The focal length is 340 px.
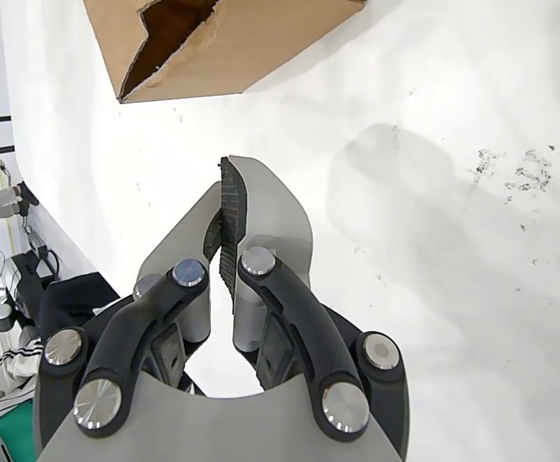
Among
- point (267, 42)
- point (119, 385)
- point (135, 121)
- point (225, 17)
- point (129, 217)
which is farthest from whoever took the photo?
point (129, 217)

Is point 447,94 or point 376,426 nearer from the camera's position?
point 376,426

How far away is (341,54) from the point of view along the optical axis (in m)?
0.15

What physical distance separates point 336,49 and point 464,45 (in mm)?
53

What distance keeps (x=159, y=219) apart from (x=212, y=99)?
0.13m

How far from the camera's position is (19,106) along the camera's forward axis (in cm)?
43.1

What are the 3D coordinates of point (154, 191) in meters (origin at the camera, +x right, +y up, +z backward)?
(-0.111, 0.031, -0.283)

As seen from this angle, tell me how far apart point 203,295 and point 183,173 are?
0.19 metres

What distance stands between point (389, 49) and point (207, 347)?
0.27 meters

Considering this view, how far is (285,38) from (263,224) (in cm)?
8.8

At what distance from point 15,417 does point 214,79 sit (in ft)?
4.67

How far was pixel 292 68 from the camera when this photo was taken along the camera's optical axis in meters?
0.16

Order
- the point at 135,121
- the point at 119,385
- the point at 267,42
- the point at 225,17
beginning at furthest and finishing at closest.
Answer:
the point at 135,121 > the point at 267,42 > the point at 225,17 > the point at 119,385

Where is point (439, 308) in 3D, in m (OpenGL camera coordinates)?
(0.071, -0.035, -0.166)

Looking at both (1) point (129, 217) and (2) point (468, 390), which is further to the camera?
(1) point (129, 217)

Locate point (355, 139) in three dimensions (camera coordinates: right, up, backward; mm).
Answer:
(35, 42, -159)

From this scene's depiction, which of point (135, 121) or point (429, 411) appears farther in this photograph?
point (135, 121)

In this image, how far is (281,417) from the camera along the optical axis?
65 mm

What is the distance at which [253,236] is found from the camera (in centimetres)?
9.2

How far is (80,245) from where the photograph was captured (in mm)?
437

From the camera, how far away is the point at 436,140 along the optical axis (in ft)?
0.46

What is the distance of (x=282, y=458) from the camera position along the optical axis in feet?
0.20

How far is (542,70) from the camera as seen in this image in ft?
0.36
